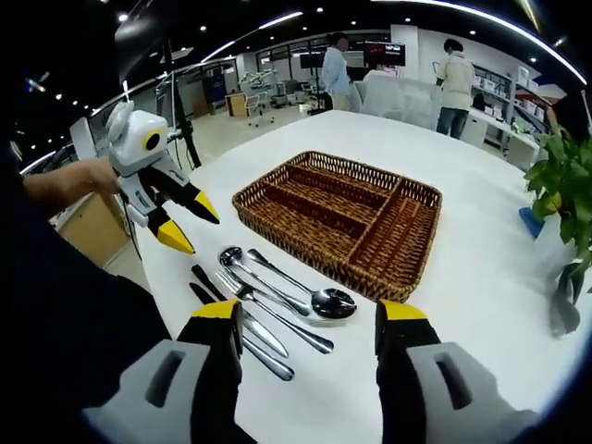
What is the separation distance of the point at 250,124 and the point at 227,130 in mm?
510

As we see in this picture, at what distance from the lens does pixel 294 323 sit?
0.230 meters

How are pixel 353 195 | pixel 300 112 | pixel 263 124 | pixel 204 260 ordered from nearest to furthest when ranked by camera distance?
pixel 204 260 → pixel 353 195 → pixel 263 124 → pixel 300 112

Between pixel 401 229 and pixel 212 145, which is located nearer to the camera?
pixel 401 229

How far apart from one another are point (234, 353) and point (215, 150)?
3300 millimetres

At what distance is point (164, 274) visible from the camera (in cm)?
29.5

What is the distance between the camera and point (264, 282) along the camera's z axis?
0.280 metres

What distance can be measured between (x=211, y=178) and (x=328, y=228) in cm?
42.2

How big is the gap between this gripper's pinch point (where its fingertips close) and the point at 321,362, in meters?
0.136

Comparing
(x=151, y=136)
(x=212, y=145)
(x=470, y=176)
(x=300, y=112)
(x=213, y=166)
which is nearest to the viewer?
(x=151, y=136)

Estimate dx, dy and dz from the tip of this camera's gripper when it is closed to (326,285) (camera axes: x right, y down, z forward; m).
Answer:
(0.018, 0.046, 0.142)

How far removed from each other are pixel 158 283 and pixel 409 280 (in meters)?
0.439

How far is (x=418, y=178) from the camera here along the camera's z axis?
45.1 cm

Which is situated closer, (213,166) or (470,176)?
(470,176)

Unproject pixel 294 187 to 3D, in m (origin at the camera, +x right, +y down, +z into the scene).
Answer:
(-0.028, -0.066, 0.452)

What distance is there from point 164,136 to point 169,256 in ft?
0.867

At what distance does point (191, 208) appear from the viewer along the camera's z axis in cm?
21.8

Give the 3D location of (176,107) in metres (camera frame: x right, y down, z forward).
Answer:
(-0.569, -0.470, 0.611)

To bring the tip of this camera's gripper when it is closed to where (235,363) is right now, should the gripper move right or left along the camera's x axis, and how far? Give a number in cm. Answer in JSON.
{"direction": "left", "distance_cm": 4.4}

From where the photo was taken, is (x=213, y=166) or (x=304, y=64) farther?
(x=304, y=64)

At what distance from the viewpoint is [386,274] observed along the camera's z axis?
265mm

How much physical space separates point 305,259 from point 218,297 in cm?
15.1

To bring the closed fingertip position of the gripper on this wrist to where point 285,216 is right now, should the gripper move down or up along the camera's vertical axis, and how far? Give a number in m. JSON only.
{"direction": "up", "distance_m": 0.053}

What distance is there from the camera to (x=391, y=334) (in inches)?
2.61

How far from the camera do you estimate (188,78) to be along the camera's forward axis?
4068mm

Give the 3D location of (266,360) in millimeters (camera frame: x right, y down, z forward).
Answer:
(-50, 182, 192)

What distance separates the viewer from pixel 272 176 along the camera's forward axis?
1.421 feet
